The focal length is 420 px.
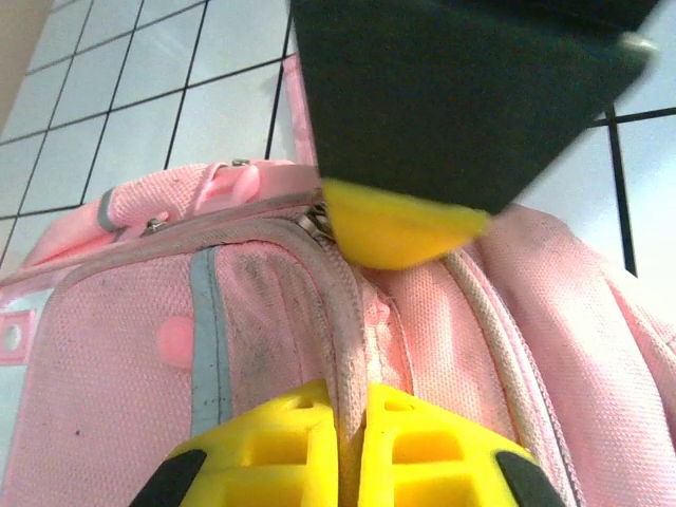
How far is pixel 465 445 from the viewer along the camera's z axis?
0.066 m

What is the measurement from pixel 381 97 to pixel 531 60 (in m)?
0.023

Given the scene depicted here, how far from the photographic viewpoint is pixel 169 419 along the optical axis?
4.75 inches

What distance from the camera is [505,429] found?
9.6 cm

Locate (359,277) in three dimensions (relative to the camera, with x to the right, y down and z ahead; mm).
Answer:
(6, 5, 107)

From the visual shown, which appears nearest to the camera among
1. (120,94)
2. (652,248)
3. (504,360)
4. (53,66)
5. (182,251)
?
(504,360)

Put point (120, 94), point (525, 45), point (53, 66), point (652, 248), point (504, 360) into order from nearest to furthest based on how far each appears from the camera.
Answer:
point (525, 45), point (504, 360), point (652, 248), point (120, 94), point (53, 66)

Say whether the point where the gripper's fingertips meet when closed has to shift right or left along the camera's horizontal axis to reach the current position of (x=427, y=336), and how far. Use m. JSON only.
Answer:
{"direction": "right", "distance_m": 0.022}

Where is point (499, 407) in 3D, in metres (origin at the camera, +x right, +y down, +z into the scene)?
(0.039, 0.036, 0.098)

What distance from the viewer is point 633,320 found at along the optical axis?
10.8 cm

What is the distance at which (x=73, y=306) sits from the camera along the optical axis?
0.486 feet

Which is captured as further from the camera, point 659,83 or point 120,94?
point 120,94

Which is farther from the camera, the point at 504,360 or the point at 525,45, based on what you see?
the point at 504,360

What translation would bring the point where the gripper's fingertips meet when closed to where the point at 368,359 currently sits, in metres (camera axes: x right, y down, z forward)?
(0.006, -0.011, 0.001)

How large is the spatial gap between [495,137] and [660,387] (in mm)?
80

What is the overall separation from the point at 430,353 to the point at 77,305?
0.123 metres

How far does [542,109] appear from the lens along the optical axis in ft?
0.217

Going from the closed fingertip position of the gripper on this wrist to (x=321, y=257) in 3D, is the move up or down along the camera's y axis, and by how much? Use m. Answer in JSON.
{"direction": "up", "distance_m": 0.034}

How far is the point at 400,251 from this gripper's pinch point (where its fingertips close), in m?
0.038

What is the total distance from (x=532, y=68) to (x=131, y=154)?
1.212 ft

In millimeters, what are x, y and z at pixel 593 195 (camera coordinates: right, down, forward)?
(118, -27, 190)

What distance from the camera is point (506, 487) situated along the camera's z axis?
56 millimetres

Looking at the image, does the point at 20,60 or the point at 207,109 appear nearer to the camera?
the point at 207,109

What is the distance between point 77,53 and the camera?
18.63 inches

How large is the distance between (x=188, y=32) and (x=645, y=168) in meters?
0.380

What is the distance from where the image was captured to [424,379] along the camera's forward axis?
0.105 metres

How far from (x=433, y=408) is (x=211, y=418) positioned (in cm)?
6.5
